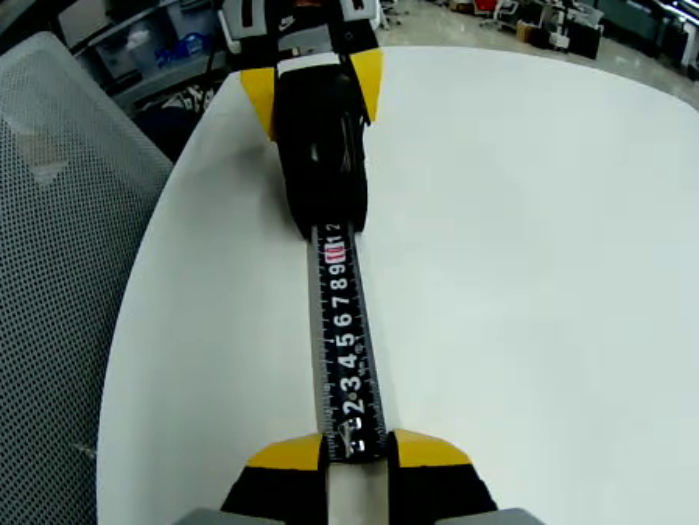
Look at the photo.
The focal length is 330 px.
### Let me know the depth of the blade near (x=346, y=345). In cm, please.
14.0cm.

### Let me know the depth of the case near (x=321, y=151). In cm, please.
16.4cm.

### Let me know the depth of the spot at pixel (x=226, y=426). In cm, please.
13.0cm.

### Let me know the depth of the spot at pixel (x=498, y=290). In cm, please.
16.2cm.

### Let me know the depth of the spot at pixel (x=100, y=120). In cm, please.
20.4cm.

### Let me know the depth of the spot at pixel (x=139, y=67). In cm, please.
79.2cm.

